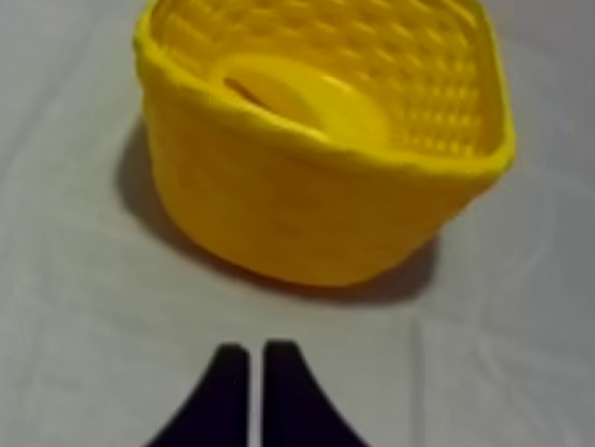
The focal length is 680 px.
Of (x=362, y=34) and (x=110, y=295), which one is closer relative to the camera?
(x=110, y=295)

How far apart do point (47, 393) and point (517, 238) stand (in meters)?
0.301

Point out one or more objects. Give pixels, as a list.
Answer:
- yellow basket (327, 119)

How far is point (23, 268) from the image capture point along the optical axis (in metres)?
0.293

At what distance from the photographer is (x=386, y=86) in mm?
446

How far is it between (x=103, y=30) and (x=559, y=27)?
16.61 inches

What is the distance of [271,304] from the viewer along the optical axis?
32.7cm

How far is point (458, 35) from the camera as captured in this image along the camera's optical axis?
406 millimetres

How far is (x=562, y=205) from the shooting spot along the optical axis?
466 mm

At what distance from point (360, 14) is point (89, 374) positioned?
0.287m

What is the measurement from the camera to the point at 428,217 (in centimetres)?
29.7

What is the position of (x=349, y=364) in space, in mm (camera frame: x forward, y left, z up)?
(318, -25, -67)

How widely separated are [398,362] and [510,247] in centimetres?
13.3

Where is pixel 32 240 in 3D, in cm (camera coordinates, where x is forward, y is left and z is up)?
(30.5, 12.6, -0.7)

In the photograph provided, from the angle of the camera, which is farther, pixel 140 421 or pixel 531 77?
pixel 531 77

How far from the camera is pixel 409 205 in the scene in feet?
0.925

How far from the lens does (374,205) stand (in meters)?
0.280

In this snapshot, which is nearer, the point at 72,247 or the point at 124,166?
the point at 72,247
